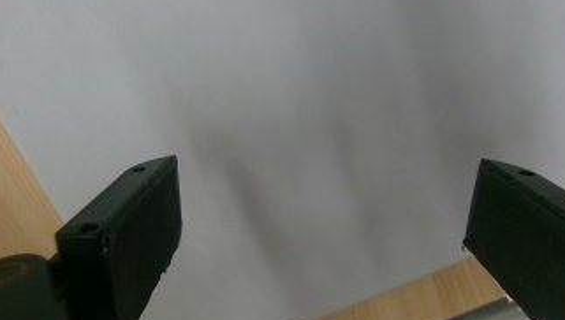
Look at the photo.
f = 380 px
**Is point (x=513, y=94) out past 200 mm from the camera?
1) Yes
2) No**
2

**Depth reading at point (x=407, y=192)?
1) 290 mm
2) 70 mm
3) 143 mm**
3

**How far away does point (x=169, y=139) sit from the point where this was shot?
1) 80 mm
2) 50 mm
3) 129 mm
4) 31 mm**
3

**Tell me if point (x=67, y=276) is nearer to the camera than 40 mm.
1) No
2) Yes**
1

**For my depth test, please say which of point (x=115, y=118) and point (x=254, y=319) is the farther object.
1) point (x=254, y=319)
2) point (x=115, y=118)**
1

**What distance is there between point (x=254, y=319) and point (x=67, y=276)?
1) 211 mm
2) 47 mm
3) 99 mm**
3

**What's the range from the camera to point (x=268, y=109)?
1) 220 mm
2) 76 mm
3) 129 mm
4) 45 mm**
3

